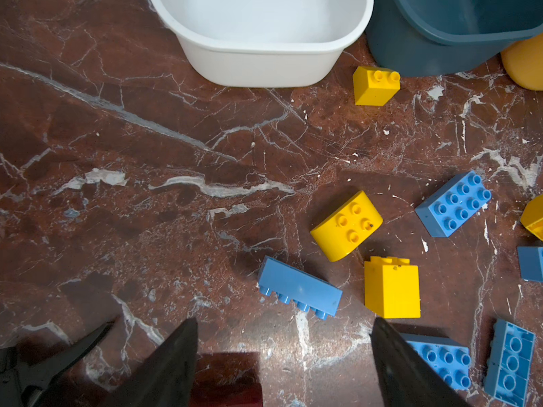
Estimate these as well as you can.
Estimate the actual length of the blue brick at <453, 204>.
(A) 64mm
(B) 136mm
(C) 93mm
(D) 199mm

A

